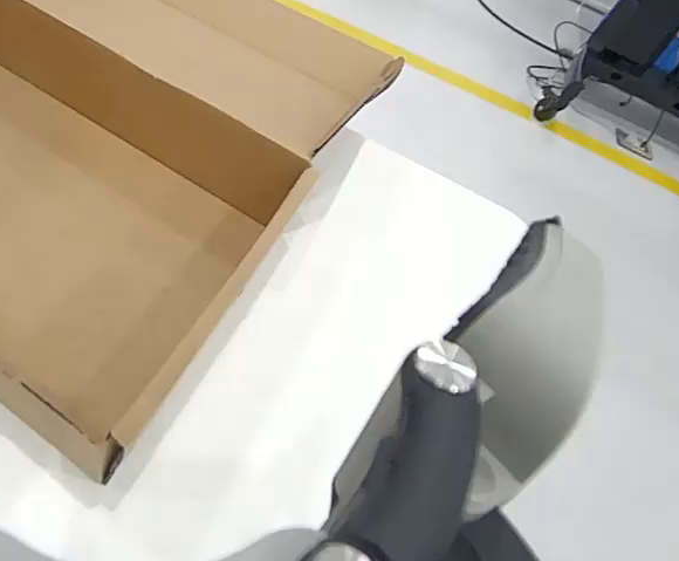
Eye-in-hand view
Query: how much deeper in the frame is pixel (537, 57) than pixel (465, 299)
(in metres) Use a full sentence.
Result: The camera's distance to pixel (537, 57) is greater than its distance to pixel (465, 299) by 1.777 m.
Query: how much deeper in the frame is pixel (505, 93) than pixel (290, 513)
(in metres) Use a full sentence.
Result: The camera's distance to pixel (505, 93) is greater than its distance to pixel (290, 513) by 1.648 m.
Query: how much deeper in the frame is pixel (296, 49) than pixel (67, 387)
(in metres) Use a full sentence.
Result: The camera's distance to pixel (296, 49) is greater than its distance to pixel (67, 387) by 0.253 m.
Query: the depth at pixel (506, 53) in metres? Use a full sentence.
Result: Pixel (506, 53) lies at roughly 2.144 m from the camera.
